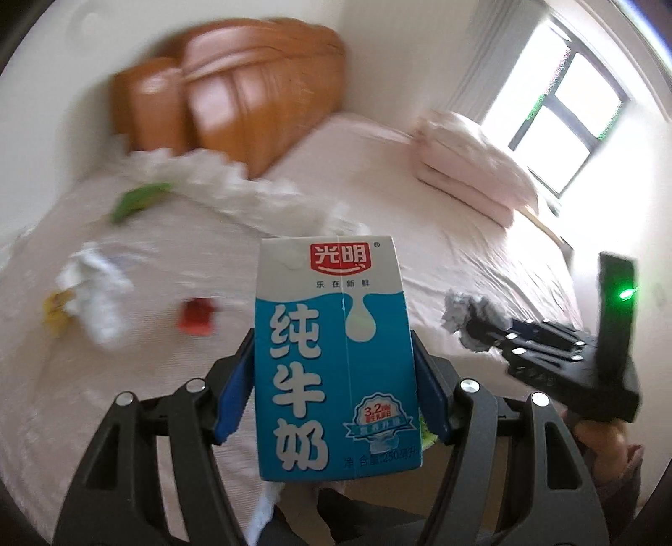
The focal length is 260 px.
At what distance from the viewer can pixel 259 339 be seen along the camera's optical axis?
97 millimetres

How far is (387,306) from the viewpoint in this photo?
0.10m

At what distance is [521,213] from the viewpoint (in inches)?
56.66

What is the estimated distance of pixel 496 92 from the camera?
135.6 cm

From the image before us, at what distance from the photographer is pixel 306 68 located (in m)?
0.83

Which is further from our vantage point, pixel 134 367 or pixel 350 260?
pixel 134 367

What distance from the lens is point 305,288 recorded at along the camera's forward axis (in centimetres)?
10.7

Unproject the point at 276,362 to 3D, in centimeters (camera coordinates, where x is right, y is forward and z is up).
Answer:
(-2.1, 9.3, -3.3)

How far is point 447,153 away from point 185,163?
1.07m

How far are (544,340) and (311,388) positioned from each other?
0.21 metres

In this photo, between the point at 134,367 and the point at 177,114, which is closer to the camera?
the point at 134,367

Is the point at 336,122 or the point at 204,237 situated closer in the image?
the point at 204,237

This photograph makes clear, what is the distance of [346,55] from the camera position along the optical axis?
1180 millimetres

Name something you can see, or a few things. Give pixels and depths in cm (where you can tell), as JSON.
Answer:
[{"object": "orange leather headboard", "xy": [252, 96], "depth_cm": 60.4}, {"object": "green wrapper", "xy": [138, 199], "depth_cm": 28.5}, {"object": "crumpled white tissue", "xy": [96, 294]}, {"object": "red wrapper", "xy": [197, 317], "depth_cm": 22.6}, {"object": "rumpled white plastic bag", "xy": [235, 185], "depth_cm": 34.9}, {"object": "window", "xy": [563, 96]}]

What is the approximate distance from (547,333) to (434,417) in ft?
0.61

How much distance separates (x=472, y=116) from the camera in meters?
1.59

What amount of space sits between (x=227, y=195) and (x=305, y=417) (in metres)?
0.33

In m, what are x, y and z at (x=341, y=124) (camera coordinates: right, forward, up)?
(0.058, 1.330, 0.870)
